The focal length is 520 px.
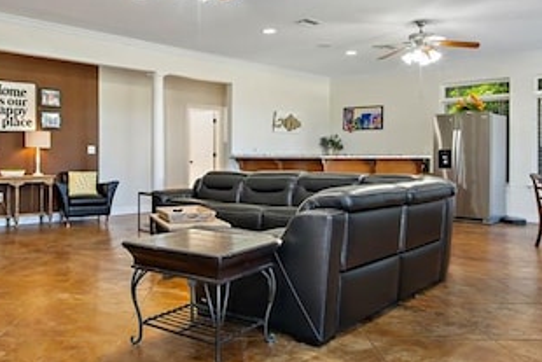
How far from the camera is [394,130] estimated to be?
34.6ft

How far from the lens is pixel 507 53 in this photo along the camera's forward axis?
8.88 meters

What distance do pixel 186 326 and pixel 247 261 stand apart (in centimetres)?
75

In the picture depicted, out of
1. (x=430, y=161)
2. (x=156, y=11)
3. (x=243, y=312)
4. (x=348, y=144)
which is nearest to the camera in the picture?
(x=243, y=312)

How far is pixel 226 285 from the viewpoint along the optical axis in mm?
2742

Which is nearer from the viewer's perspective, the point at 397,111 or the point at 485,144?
the point at 485,144

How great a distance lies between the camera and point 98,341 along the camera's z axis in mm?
2982

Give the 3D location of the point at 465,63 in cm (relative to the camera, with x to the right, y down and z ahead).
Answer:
(337, -206, 934)

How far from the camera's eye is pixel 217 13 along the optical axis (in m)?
6.12

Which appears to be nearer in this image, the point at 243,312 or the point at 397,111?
the point at 243,312

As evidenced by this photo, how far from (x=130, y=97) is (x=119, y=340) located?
658cm

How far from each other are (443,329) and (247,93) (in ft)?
22.7

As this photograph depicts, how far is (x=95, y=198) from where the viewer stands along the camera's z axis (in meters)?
7.60

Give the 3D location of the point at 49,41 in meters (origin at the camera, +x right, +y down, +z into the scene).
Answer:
(-2.90, -1.83, 6.51)

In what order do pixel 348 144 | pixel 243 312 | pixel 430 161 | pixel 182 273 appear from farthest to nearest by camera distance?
pixel 348 144, pixel 430 161, pixel 243 312, pixel 182 273

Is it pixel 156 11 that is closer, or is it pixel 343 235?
pixel 343 235

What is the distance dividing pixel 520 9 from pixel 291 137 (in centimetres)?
523

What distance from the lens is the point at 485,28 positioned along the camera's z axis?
7137 mm

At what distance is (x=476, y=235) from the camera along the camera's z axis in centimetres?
733

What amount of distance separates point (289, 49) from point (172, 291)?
5.35m

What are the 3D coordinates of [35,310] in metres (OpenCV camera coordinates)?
(-1.62, 0.89, 3.51)

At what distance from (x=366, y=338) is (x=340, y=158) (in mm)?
6147

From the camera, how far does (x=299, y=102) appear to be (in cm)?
1086
